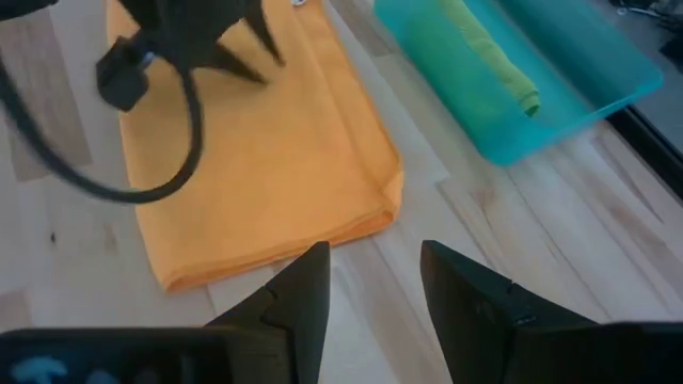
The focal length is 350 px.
Which way should the camera pan to push the green towel at pixel column 497, row 59 further from the centre of the view, left or right? Return JSON.
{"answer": "left"}

Suppose the image is mirrored across its vertical midline. Is the green towel at pixel column 497, row 59 then left or right of centre? Return JSON.
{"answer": "left"}

If the camera swivels sideways, in which direction, right or left, is the basket at pixel column 598, row 91 lost before it is ever centred? Return JSON.
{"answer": "left"}

Would the basket at pixel column 598, row 91 appear on the right or left if this photo were shown unmirrored? Return JSON.
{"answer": "right"}

